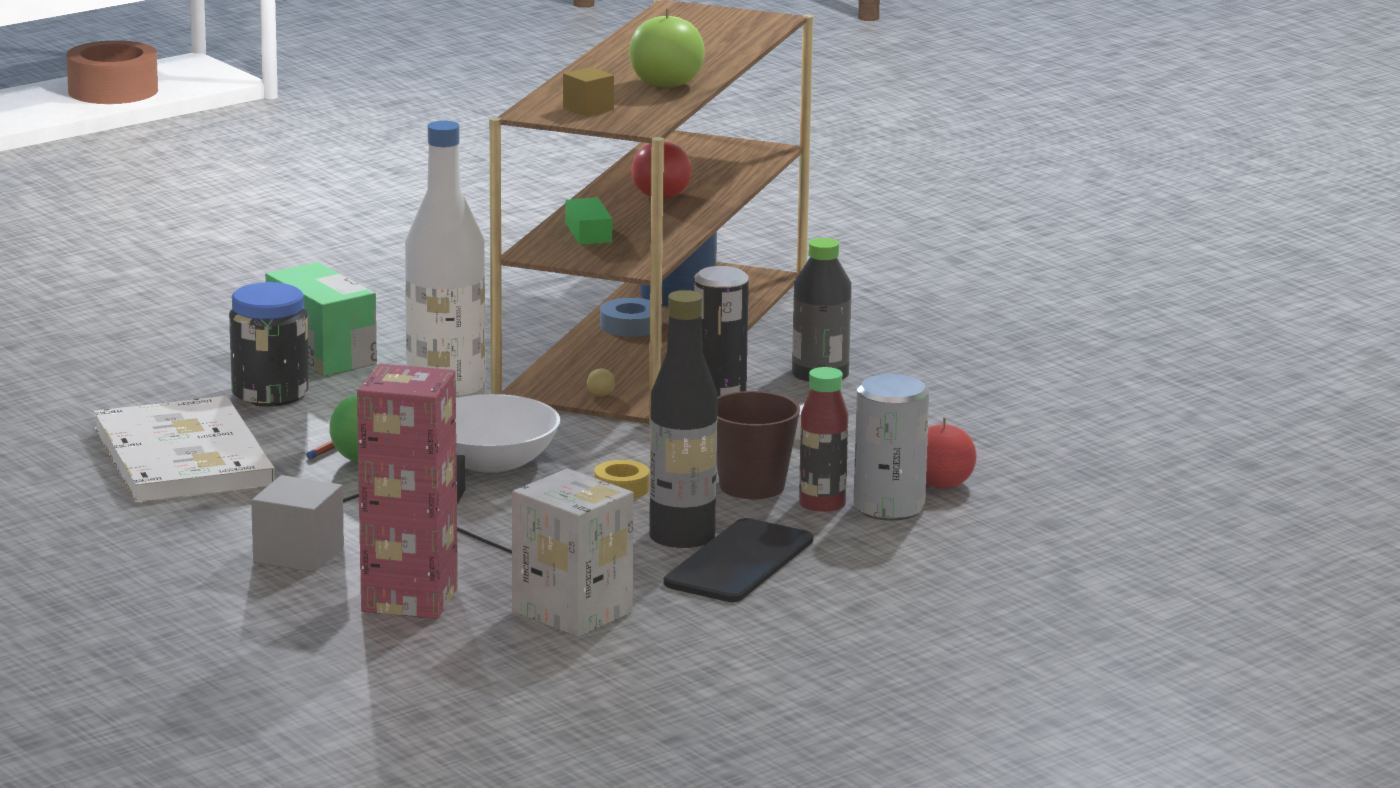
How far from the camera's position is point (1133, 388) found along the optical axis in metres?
3.877

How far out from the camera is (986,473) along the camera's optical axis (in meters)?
3.666

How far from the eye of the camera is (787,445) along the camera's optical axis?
3.588 m

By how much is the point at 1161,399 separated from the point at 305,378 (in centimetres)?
84.8

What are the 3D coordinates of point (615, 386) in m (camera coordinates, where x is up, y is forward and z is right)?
(0.007, 3.847, -0.084)

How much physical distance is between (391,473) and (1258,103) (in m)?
1.813

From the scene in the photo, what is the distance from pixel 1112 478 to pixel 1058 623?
33.7 centimetres

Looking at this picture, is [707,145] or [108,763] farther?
[707,145]

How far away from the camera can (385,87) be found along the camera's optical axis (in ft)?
15.727

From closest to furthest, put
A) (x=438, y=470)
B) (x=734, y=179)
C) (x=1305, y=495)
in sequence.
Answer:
(x=438, y=470)
(x=1305, y=495)
(x=734, y=179)

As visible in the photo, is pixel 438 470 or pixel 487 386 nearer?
pixel 438 470

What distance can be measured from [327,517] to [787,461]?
445mm

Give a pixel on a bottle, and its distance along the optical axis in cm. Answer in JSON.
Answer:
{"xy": [446, 272], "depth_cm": 367.4}

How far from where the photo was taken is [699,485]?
3.474 metres

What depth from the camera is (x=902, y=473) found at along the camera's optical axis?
3537 millimetres

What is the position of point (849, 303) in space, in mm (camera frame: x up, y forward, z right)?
(90, 3866, 149)

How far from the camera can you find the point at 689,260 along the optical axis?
404.6 centimetres

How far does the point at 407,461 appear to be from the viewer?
10.807ft
